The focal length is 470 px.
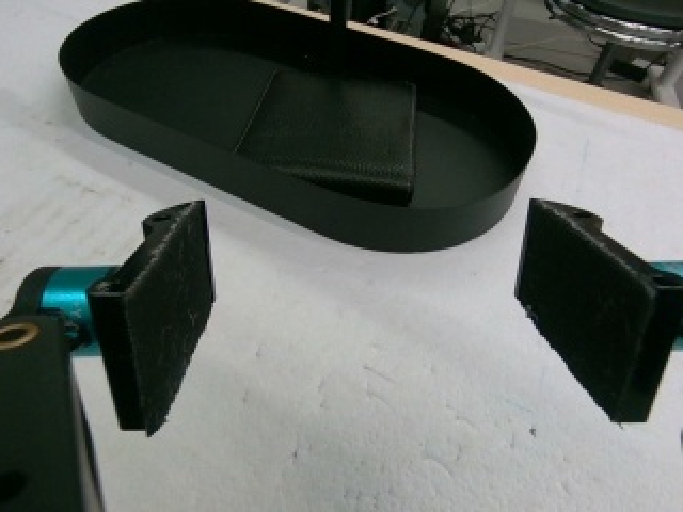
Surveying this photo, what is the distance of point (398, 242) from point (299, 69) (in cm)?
18.1

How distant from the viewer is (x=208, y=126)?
0.283 meters

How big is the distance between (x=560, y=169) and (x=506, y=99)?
0.053 meters

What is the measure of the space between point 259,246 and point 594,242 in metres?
0.159

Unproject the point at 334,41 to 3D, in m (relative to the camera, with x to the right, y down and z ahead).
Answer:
(-0.005, -0.145, 0.312)

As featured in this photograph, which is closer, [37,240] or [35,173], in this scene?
[37,240]

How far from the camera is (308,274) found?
8.35 inches

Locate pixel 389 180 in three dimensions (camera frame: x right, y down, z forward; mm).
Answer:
(24, -38, 233)

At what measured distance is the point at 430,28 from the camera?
164.5cm

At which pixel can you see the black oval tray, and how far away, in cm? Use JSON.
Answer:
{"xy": [432, 229], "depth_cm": 21.4}

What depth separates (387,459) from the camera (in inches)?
6.31

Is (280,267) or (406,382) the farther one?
(280,267)

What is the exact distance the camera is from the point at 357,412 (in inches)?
6.71

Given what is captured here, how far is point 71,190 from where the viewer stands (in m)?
0.237

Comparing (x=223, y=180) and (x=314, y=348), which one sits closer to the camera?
(x=314, y=348)

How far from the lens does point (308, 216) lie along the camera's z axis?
0.736ft

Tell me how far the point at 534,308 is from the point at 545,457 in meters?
0.084

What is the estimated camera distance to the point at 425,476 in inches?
6.21
